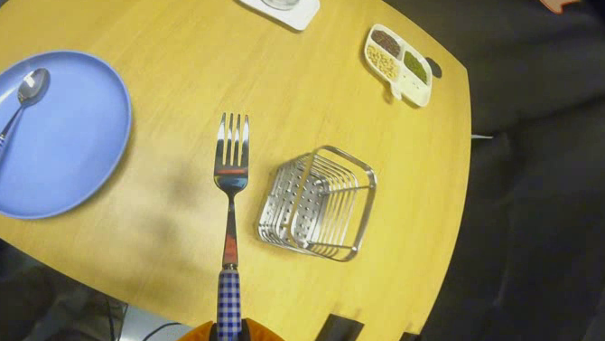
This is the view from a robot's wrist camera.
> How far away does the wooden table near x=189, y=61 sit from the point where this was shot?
0.333 m.
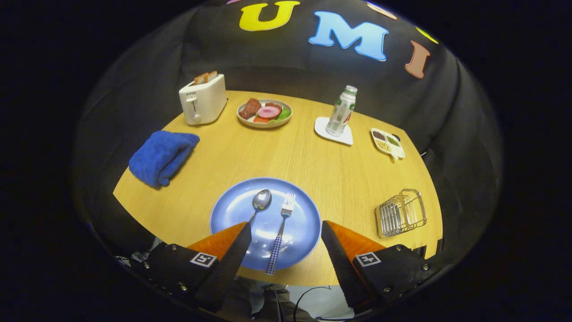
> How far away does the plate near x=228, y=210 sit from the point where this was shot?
0.263 m.
